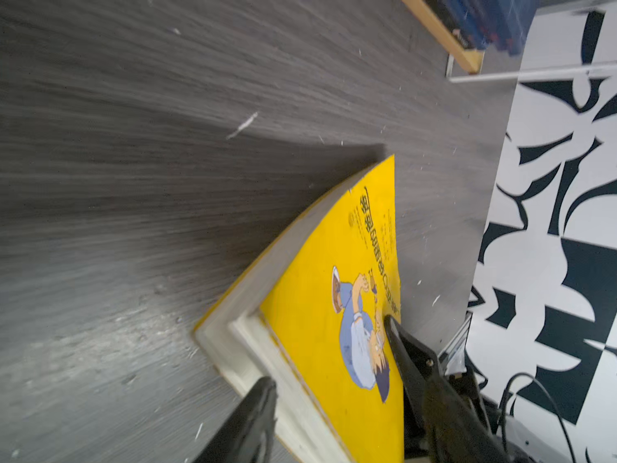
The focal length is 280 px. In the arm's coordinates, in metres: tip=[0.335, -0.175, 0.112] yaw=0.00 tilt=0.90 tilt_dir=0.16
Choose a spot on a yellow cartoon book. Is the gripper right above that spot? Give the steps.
Yellow cartoon book: pixel (293, 325)
Where the gripper would land: (307, 368)
Gap right in the image ≈ 0.000 m
Gap up in the image ≈ 0.015 m
Image right, in the arm's axes = (cos(yaw), sin(yaw)) = (cos(0.00), sin(0.00)) = (1.000, 0.000)
Image up, in the arm's axes = (-sin(yaw), cos(yaw)) = (0.000, 1.000)
Move = gap right * image right + gap up * image up = 0.000 * (1.000, 0.000) + 0.015 * (0.000, 1.000) = (0.000, 0.015) m
New position = tip + move = (0.335, -0.175) + (0.000, 0.015) = (0.335, -0.160) m
Distance to move = sqrt(0.000^2 + 0.015^2) = 0.015 m
Lined up (within 0.02 m)? 0.015 < 0.02, so yes
